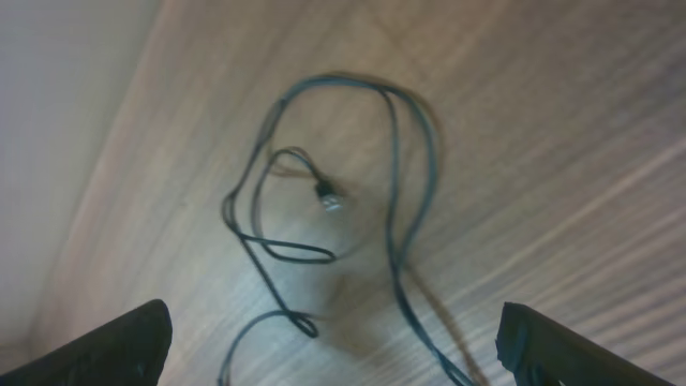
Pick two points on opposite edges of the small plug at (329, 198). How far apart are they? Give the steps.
True size ≈ 3.1 cm
Edges: (318, 180), (336, 209)
Size in pixels = √((336 − 318)² + (209 − 180)²) = 34 px
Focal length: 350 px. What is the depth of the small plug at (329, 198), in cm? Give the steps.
Depth = focal length × true size ÷ size in pixels = 350 × 3.1 ÷ 34 = 31.9 cm
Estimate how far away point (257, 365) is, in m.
0.356
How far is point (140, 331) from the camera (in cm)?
7.9
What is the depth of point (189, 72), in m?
0.425
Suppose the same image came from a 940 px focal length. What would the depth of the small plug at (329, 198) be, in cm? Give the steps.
Depth = focal length × true size ÷ size in pixels = 940 × 3.1 ÷ 34 = 85.7 cm
